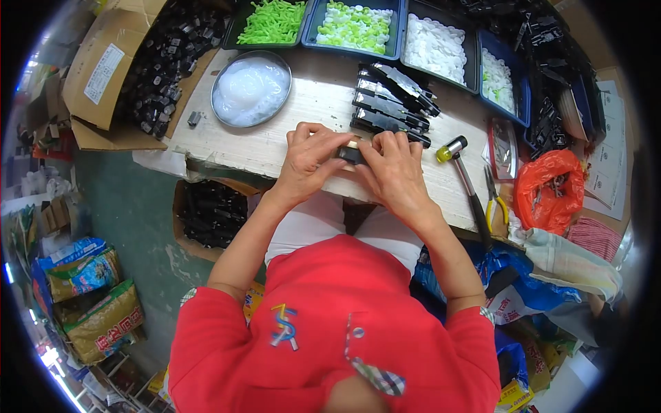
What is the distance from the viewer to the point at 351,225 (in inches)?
20.94

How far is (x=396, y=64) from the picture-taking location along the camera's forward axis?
0.816 ft

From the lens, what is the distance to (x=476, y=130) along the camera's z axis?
30.6cm

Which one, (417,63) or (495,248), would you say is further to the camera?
(495,248)

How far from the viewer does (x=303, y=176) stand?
25.5 centimetres

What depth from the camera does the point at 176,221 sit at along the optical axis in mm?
654

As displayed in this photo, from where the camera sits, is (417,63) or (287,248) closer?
(417,63)

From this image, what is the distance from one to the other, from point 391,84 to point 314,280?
0.31 meters

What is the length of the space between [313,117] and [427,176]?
0.691ft

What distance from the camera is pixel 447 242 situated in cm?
24.4

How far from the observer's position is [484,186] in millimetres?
318

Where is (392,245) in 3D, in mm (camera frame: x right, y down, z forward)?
(157, 105, 462)

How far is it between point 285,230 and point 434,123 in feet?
1.20

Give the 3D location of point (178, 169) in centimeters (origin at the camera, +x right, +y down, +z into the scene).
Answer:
(-27.5, -5.8, 33.3)

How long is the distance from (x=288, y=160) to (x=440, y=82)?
297 mm

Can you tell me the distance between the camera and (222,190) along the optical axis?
2.266 feet

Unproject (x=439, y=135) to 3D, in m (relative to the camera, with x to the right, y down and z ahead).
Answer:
(0.197, -0.110, 0.312)

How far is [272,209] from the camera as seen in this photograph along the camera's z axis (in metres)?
0.28

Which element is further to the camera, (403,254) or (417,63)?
(403,254)

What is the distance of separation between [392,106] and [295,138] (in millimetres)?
148

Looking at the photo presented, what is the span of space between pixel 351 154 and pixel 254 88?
0.612 feet
